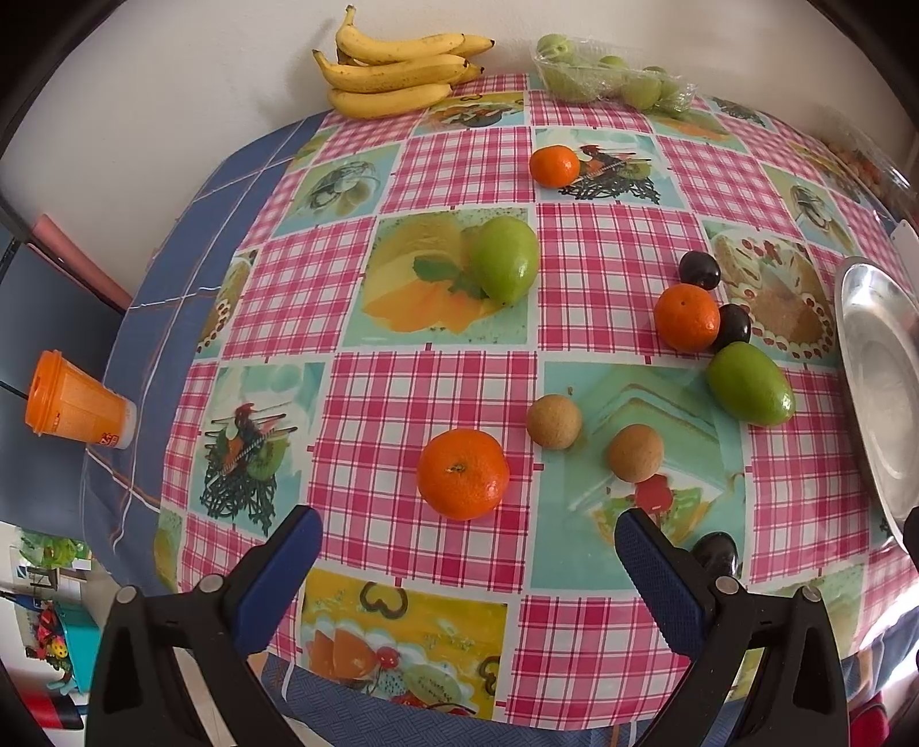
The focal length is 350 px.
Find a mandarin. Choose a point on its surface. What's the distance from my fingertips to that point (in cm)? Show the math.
Where the fingertips would meet: pixel (465, 496), depth ≈ 13.1 cm
Mandarin: pixel (463, 474), depth ≈ 13.8 cm
Ahead = object depth − fingertip depth = 13.8 − 13.1 = 0.7 cm
Right of the fingertips ≈ -0.1 cm
Down from the fingertips ≈ -0.7 cm
Total distance = √(ahead² + right² + down²) = √(0.7² + (-0.1)² + (-0.7)²) = 1.0 cm
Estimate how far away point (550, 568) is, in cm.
14.8
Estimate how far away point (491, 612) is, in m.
0.14
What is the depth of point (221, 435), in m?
0.21
